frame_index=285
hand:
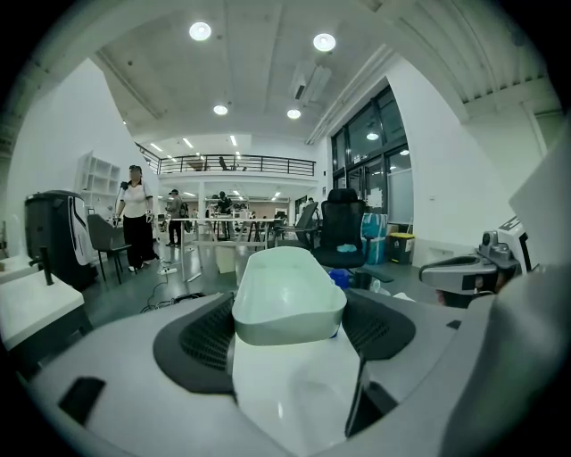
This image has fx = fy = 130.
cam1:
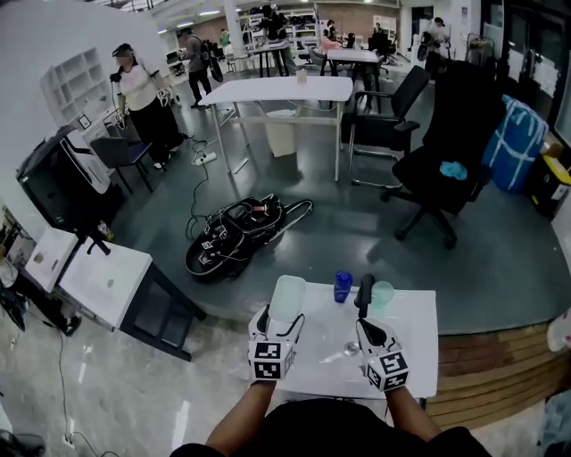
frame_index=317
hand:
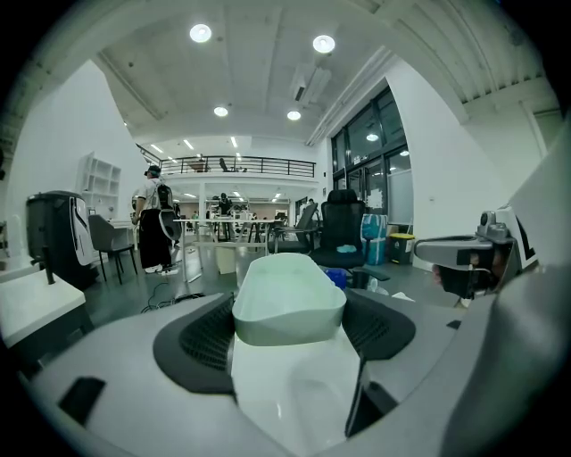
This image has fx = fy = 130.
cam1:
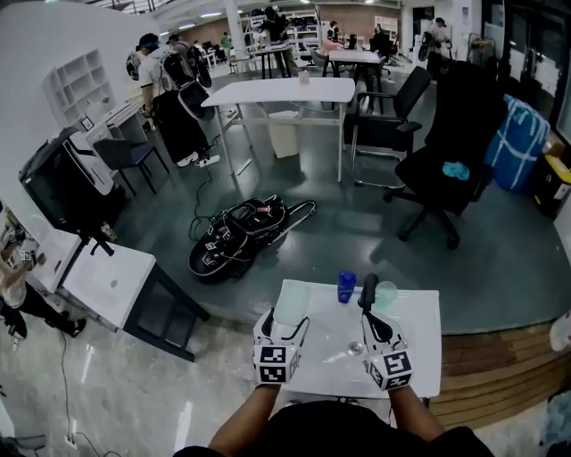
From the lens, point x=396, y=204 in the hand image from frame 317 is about 262 cm away.
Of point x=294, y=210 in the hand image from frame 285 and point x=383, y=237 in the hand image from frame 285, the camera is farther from point x=294, y=210 in the hand image from frame 285.
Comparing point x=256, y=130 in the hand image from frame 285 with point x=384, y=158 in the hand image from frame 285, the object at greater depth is point x=256, y=130 in the hand image from frame 285.
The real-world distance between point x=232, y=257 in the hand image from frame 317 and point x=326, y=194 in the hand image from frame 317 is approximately 468 cm.
